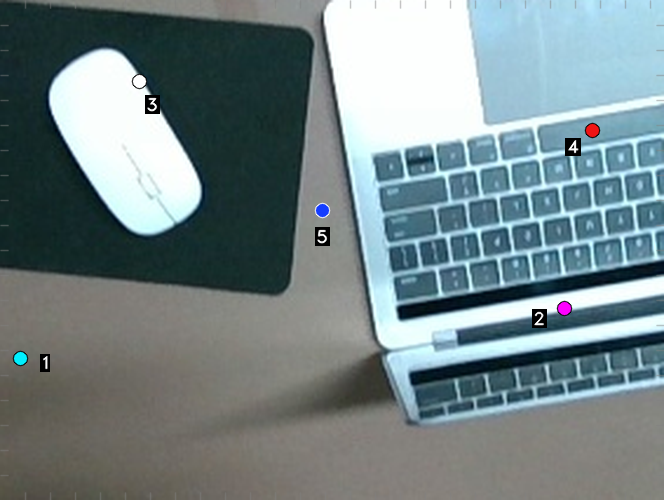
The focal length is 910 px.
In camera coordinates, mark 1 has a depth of 56.4 cm.
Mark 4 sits 55.4 cm from the camera.
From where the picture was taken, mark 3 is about 53.5 cm away.
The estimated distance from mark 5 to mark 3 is 13.3 cm.
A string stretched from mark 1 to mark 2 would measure 34.1 cm.
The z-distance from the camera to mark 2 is 56.4 cm.
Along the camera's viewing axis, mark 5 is 56.0 cm out.
